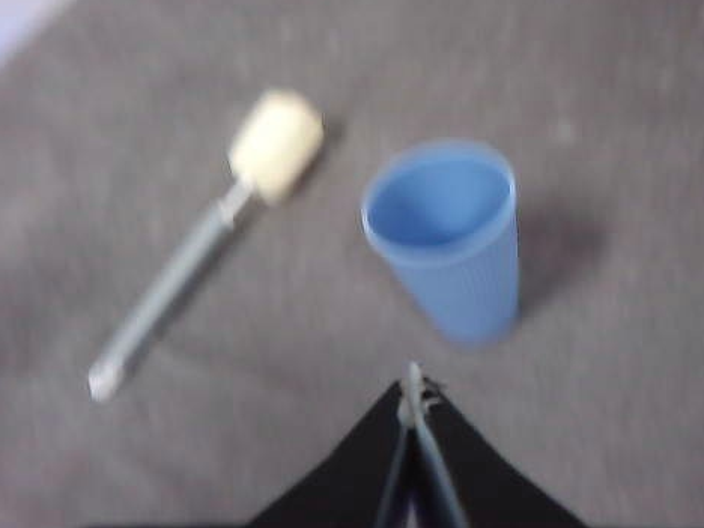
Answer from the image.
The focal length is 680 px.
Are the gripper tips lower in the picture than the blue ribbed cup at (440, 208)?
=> yes
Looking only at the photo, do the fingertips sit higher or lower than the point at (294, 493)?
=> higher
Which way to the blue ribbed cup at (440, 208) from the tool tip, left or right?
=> right
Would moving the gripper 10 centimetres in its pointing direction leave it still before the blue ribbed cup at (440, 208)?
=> yes
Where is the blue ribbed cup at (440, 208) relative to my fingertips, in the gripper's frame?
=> right: 1.6 centimetres, then down: 4.0 centimetres, then forward: 27.1 centimetres
